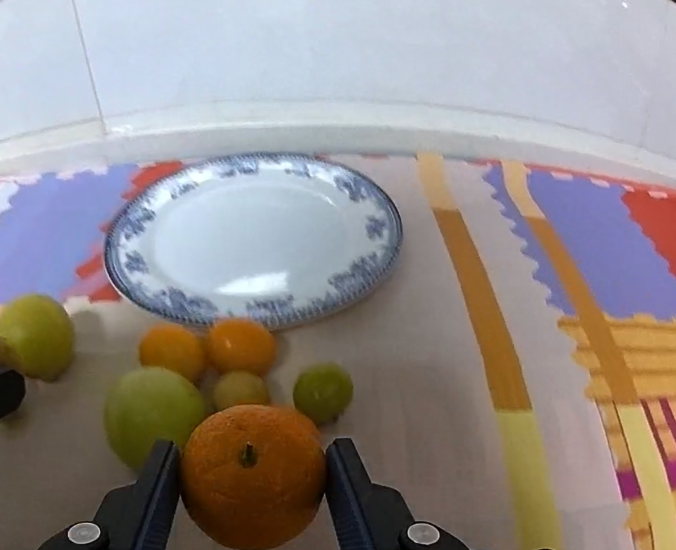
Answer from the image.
Going straight from the surface at (x=538, y=473) to the surface at (x=3, y=102) covers 56 cm.
In camera coordinates, the surface at (x=455, y=198) has a depth of 38 cm.
The depth of the surface at (x=3, y=102) is 35 cm.
Seen from the camera, the surface at (x=528, y=82) lies at a depth of 38 cm.
